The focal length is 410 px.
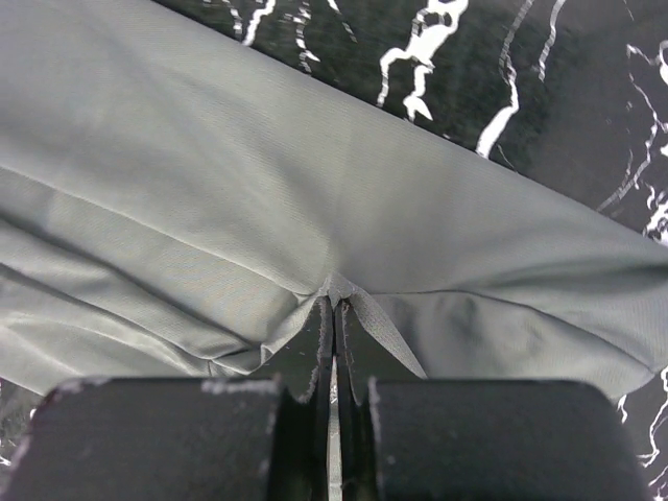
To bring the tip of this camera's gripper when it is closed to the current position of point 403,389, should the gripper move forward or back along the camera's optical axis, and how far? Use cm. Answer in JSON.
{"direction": "back", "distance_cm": 11.5}

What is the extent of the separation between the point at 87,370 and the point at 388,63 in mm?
234

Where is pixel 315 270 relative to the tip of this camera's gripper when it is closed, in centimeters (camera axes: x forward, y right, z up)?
(5.3, -0.9, 1.2)

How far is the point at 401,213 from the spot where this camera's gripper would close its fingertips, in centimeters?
6.8

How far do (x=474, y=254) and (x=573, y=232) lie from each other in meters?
0.045

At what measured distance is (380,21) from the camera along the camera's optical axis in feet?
0.567

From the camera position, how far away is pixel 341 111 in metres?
0.184

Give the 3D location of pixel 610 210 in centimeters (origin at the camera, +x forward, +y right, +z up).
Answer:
(19.2, 12.9, 2.1)

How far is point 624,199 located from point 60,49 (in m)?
0.270

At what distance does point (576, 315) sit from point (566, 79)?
10.8 centimetres

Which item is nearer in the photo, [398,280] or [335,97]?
[335,97]

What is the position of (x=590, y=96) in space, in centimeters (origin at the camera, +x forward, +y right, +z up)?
(17.7, 11.0, 6.9)

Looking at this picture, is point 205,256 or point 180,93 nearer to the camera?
point 180,93

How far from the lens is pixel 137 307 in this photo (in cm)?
22.2

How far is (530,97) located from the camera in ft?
0.586

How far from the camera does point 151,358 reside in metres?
0.234

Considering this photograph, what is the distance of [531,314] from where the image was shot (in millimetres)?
200

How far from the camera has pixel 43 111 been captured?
7.60 inches

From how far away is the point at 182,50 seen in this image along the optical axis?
0.180 meters

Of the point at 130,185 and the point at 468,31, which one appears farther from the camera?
the point at 130,185

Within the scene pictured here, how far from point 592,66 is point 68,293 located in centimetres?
27.9

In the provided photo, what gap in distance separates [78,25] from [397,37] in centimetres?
14.1

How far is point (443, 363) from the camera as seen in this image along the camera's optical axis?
212 millimetres

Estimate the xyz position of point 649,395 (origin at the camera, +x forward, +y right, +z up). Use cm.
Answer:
(22.4, 17.3, -7.8)

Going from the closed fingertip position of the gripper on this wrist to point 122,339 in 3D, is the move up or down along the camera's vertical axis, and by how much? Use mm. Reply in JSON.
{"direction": "down", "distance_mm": 28}
